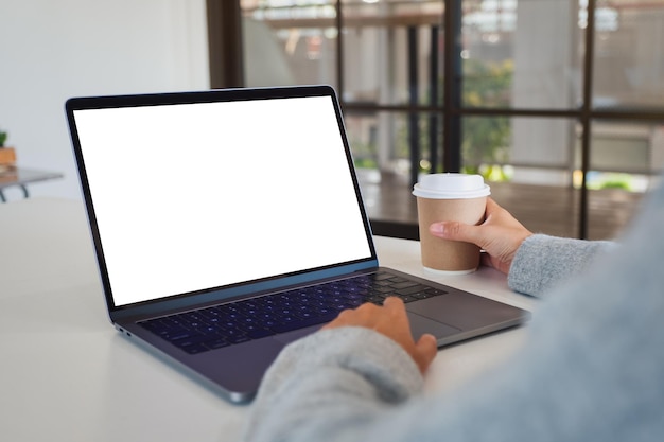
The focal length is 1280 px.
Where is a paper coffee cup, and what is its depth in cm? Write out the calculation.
Position in the image: (450, 208)
Edges: (447, 273), (452, 174)
Apparent span = √((452 - 447)² + (273 - 174)²) = 99 px
Real span ≈ 9.3 cm
Distance from the camera = focal length · real span / apparent span = 1280 · 9.3 / 99 = 120.2 cm
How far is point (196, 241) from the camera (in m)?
1.096
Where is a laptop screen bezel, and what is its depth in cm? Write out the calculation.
Position in the image: (226, 288)
Edges: (75, 155), (374, 250)
Apparent span = √((374 - 75)² + (250 - 155)²) = 314 px
Real span ≈ 27.2 cm
Distance from the camera = focal length · real span / apparent span = 1280 · 27.2 / 314 = 110.9 cm
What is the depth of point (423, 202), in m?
1.200
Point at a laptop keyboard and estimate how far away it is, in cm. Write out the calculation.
Position in the image: (281, 312)
Edges: (143, 326), (442, 290)
Apparent span = √((442 - 143)² + (326 - 290)²) = 301 px
Real span ≈ 24.4 cm
Distance from the camera = focal length · real span / apparent span = 1280 · 24.4 / 301 = 103.8 cm
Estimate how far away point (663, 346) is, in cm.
65.1
